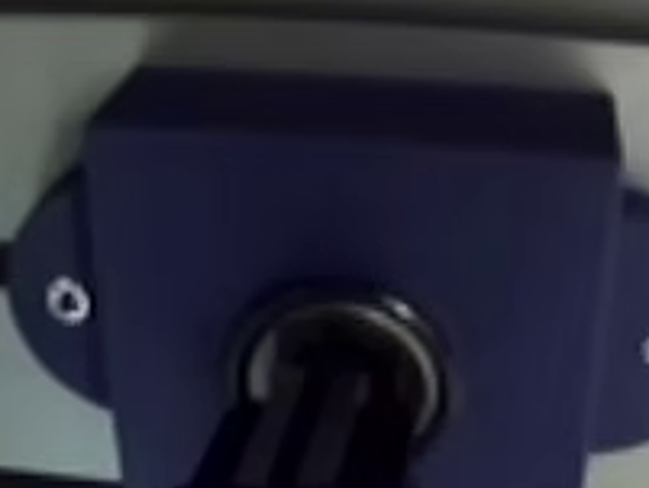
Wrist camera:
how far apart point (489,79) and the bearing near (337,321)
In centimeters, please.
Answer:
4.3
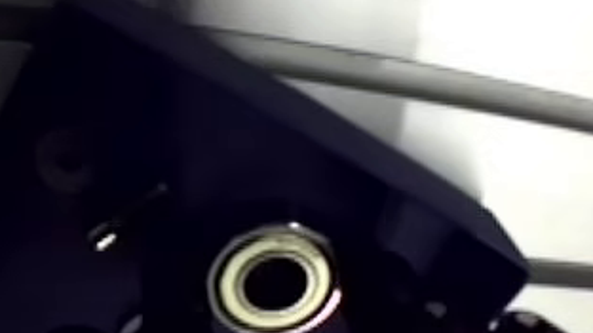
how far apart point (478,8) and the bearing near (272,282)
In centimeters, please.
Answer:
8.4
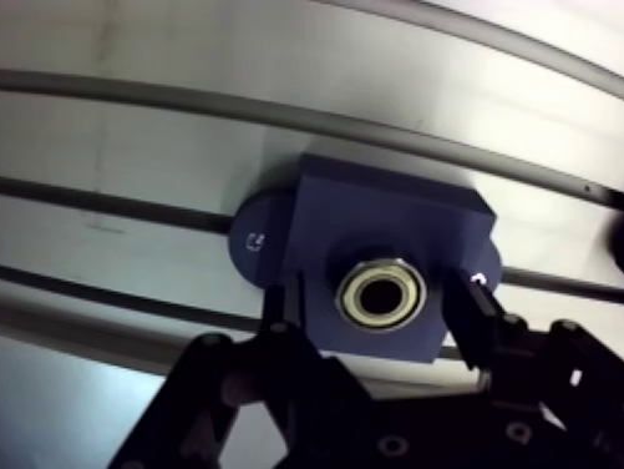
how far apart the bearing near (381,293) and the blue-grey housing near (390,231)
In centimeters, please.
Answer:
2.4
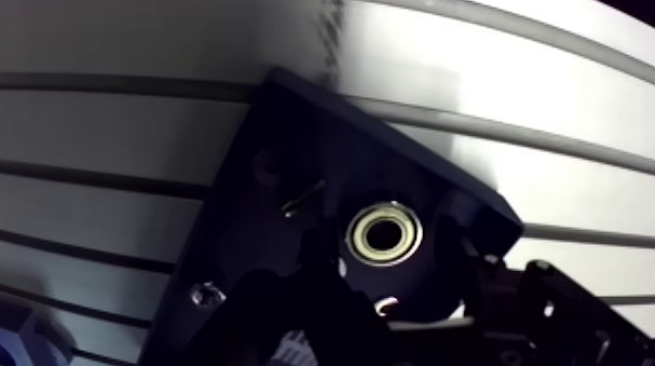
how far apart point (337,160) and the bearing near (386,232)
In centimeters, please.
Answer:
3.9
